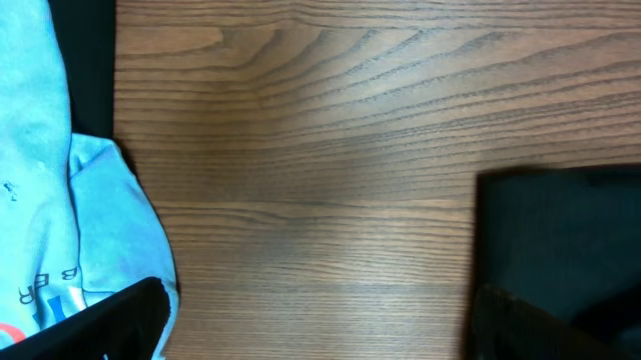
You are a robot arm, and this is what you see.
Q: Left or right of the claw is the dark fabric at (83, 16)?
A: Left!
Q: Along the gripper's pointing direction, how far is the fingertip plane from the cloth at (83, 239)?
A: 0.123 metres ahead.
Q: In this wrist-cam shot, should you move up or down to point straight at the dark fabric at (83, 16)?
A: It's up.
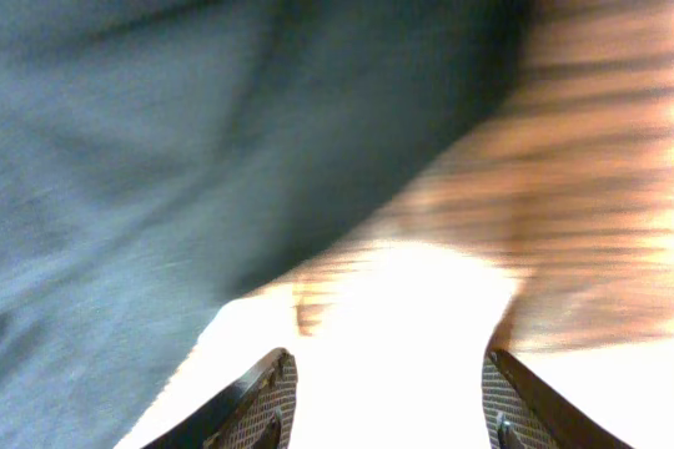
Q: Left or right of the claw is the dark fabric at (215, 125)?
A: Left!
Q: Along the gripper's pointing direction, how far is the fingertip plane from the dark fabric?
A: 0.010 metres ahead.
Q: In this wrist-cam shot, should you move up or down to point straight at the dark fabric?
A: It's up.
